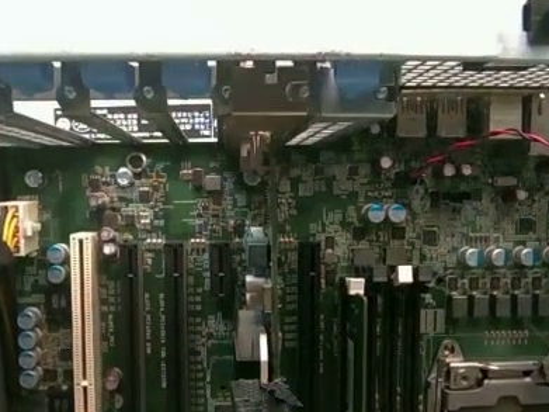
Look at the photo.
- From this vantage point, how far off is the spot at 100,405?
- 245mm
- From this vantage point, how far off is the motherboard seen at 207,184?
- 251mm
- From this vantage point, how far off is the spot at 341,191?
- 260mm
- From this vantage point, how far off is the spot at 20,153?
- 245mm
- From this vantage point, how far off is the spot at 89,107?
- 145mm
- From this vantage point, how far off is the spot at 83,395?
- 236mm
